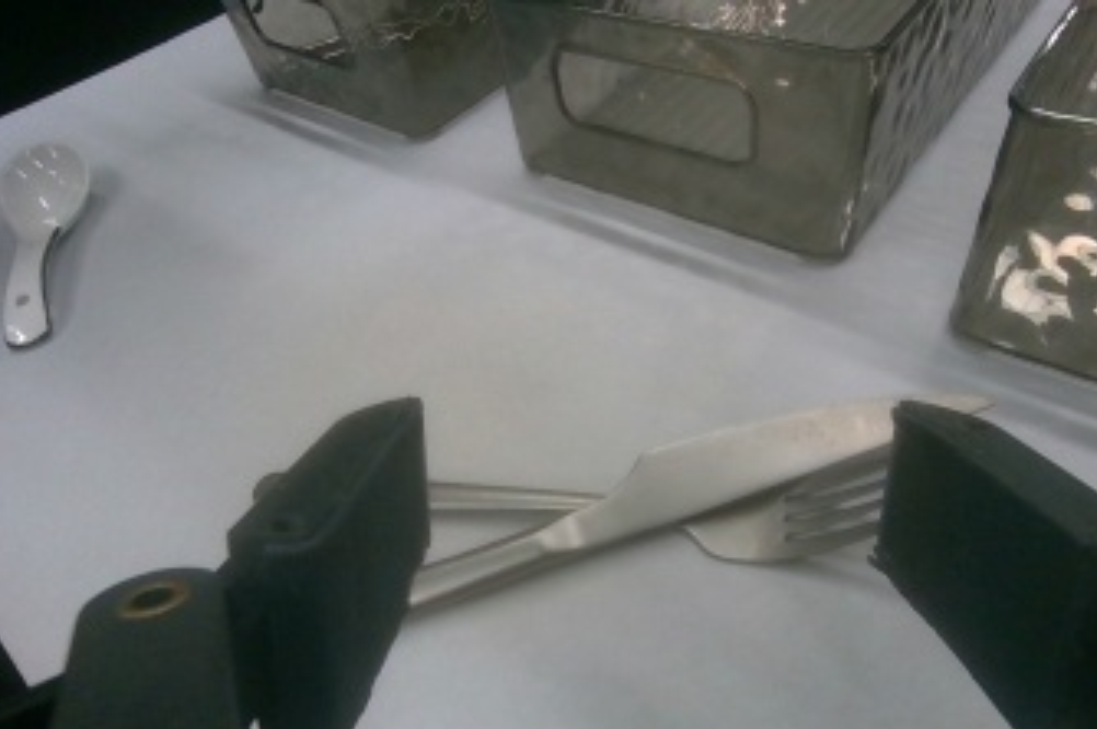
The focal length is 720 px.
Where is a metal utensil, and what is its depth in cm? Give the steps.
Location: (694, 474)
Edges: (639, 461), (662, 526)
Apparent span = √((662 − 639)² + (526 − 461)²) = 69 px
Actual span ≈ 2.0 cm
Depth = focal length × actual span ÷ apparent span = 720 × 2.0 ÷ 69 = 20.9 cm
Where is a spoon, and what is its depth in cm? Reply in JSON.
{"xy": [47, 172], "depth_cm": 36.1}
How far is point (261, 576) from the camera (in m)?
0.07
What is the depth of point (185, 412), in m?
0.25
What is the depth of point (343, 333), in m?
0.27
